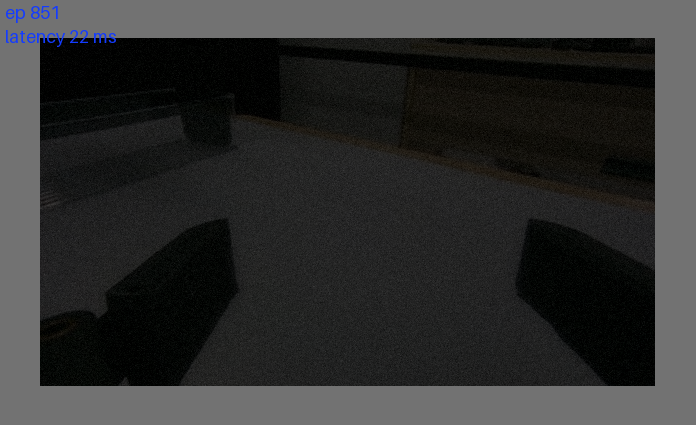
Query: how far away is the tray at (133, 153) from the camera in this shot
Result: 33.8 centimetres
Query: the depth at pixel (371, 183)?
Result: 36.3 centimetres
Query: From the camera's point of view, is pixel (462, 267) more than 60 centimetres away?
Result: no
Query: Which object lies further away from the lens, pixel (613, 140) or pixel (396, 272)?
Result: pixel (613, 140)
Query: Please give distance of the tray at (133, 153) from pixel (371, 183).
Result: 26.1 centimetres
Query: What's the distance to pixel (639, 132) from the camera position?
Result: 106.9 centimetres
